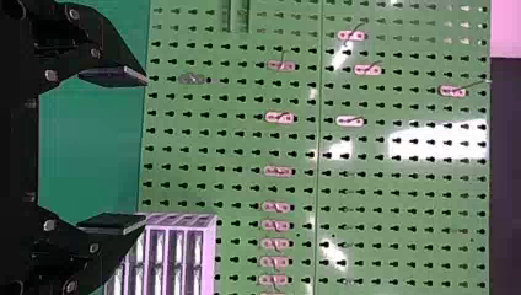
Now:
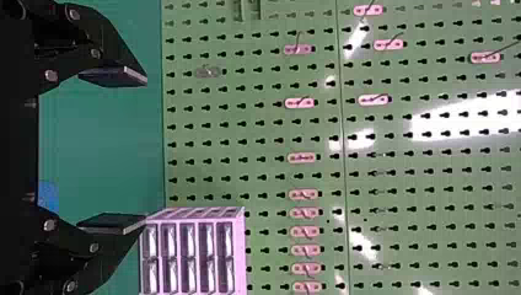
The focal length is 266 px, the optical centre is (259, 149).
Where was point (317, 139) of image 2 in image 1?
[294, 154]
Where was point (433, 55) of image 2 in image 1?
[407, 84]
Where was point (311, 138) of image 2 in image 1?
[288, 152]
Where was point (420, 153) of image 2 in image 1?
[389, 175]
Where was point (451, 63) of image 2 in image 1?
[423, 93]
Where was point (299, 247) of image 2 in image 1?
[268, 259]
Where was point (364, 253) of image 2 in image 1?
[330, 268]
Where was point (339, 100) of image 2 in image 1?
[318, 118]
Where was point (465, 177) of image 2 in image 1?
[427, 201]
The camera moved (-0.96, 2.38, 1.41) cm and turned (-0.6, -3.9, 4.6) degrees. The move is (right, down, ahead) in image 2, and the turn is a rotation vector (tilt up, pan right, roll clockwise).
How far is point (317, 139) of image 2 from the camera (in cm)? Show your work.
Match in image 1: (294, 154)
Lens distortion: small
With the camera's turn undone = (294, 154) rotated by (0.6, 3.9, -4.6) degrees = (313, 148)
Disparity in y = 148 - 139 = 9 px, too small to triangulate
Estimated depth ~ 74.5 cm
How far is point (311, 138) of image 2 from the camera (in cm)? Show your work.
Match in image 1: (288, 152)
Lens distortion: small
With the camera's turn undone = (288, 152) rotated by (0.6, 3.9, -4.6) degrees = (307, 146)
Disparity in y = 146 - 138 = 8 px, too small to triangulate
Estimated depth ~ 73.6 cm
